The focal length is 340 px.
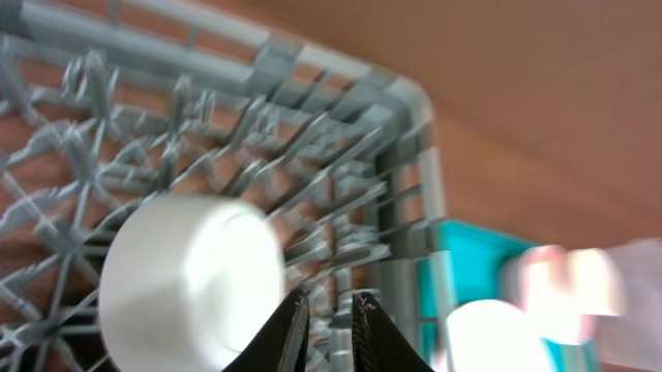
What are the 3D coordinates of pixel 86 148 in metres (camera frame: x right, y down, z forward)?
(-0.180, -0.028, 0.243)

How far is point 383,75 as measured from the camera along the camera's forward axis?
1.040 ft

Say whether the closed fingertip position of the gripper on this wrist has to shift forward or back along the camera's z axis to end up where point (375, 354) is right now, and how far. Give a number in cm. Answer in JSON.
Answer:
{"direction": "back", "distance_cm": 3.4}

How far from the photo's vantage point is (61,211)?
24.3cm

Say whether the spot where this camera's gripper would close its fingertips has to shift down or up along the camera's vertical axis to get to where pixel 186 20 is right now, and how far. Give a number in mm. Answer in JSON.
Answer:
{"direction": "up", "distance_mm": 158}

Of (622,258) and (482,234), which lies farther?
(622,258)

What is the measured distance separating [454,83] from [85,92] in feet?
1.358

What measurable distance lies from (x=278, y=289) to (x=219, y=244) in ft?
0.156

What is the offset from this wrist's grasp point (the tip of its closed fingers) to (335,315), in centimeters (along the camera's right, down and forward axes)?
(0.4, 8.3, 21.0)

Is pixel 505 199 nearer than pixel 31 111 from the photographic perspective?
No

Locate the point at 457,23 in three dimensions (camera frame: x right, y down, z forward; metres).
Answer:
(0.139, -0.181, 0.369)

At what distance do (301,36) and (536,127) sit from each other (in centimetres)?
38.8

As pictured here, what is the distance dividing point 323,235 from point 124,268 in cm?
18.6

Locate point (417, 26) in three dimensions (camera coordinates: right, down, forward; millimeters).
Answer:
(97, -182, 378)

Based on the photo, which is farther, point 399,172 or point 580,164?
point 580,164

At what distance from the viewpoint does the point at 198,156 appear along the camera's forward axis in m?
0.300

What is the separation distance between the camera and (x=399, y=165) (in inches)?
13.43

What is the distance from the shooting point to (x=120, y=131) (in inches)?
10.85

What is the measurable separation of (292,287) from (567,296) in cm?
32.6

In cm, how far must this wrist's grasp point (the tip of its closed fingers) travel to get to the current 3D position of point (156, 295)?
12.7

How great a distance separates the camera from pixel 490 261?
45.1cm

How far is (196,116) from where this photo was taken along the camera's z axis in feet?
1.004

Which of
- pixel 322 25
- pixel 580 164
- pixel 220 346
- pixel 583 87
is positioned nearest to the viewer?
pixel 220 346

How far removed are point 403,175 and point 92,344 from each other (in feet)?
0.930

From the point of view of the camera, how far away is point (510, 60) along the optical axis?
0.408 meters

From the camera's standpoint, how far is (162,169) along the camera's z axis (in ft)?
0.895

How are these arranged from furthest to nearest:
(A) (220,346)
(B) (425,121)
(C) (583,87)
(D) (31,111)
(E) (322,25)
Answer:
(C) (583,87), (E) (322,25), (B) (425,121), (D) (31,111), (A) (220,346)
